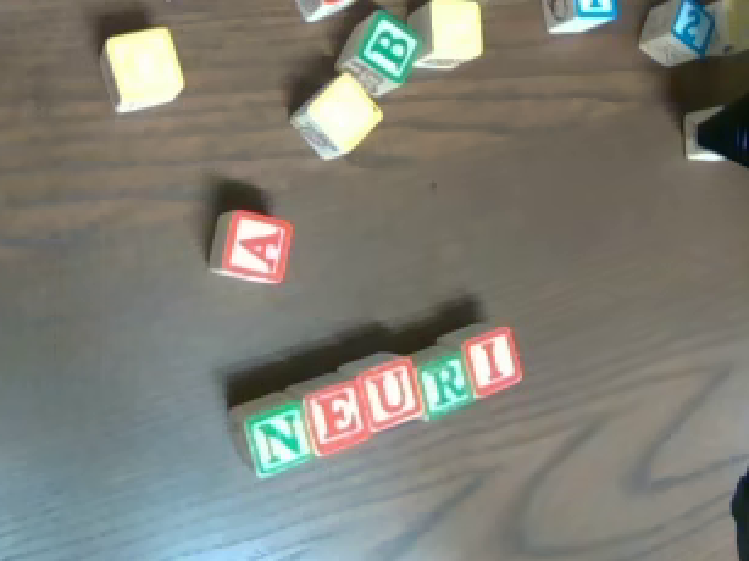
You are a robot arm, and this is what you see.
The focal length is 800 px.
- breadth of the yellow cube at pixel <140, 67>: 3 cm
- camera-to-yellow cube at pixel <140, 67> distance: 36 cm
